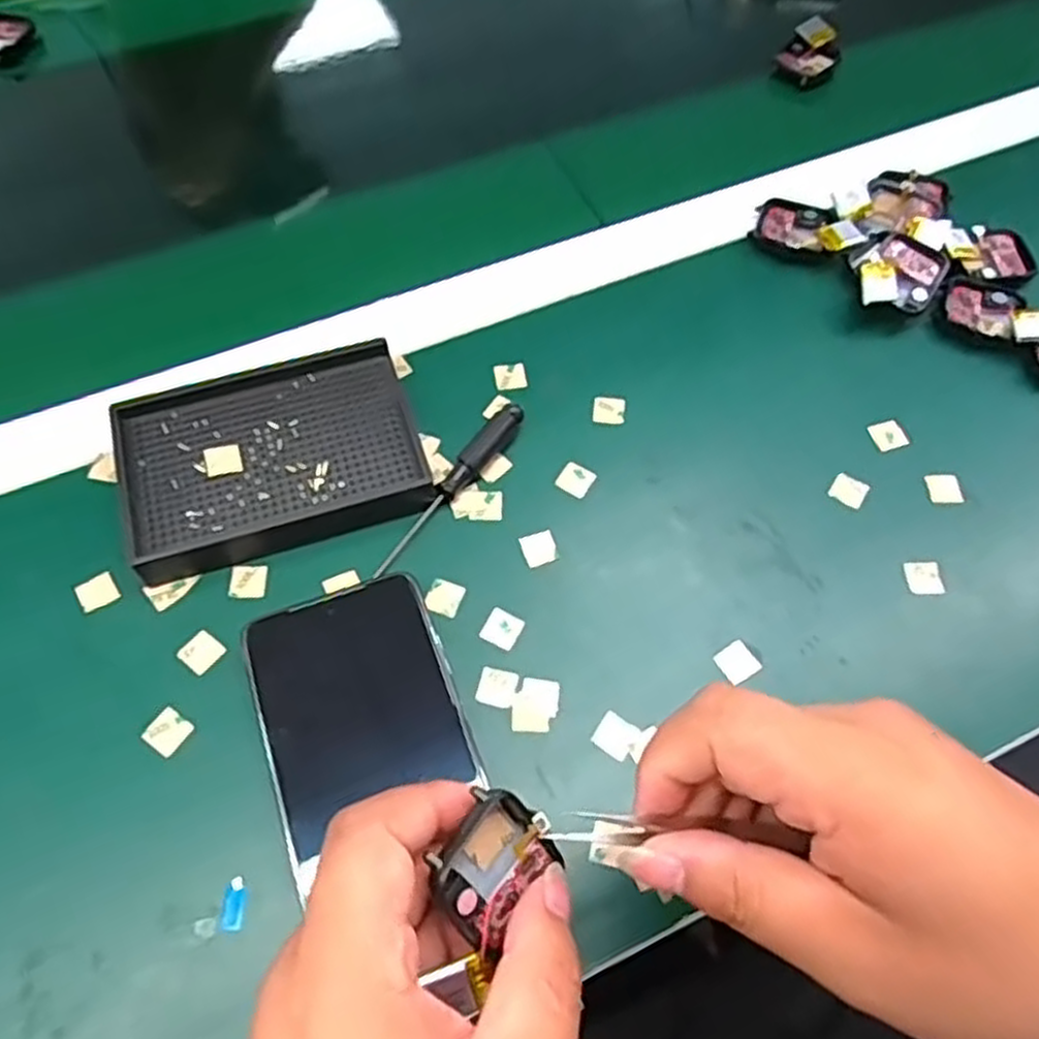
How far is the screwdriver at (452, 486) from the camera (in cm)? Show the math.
Edges: (521, 407), (373, 574)
Real size across the view ~ 10.6 cm
Size in the image = sqrt((521 - 373)**2 + (574 - 407)**2) = 223 px
Focal length ~ 810 px
Distance = focal length * real size / size in the image = 810 * 10.6 / 223 = 38.5 cm
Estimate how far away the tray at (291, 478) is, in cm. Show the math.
Edges: (123, 504), (415, 426)
Real size across the view ~ 14.6 cm
Size in the image = sqrt((415 - 123)**2 + (504 - 426)**2) = 302 px
Distance = focal length * real size / size in the image = 810 * 14.6 / 302 = 39.2 cm
